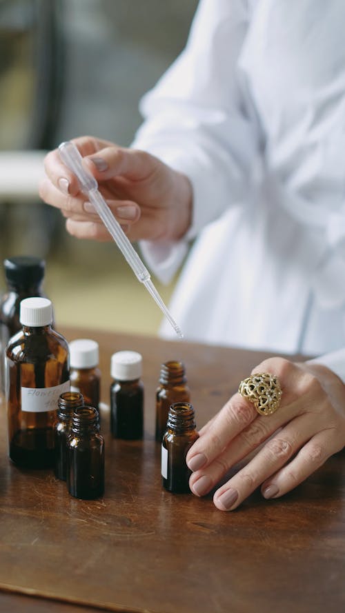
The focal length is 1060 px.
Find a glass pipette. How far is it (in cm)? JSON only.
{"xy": [111, 223], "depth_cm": 73.3}
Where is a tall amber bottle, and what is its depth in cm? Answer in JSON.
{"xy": [35, 385], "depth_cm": 68.2}
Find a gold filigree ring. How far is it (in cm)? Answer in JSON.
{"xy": [262, 392], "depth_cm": 68.2}
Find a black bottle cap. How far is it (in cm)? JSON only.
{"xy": [24, 270], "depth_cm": 76.1}
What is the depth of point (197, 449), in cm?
66.3
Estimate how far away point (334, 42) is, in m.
0.856
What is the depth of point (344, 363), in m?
0.734
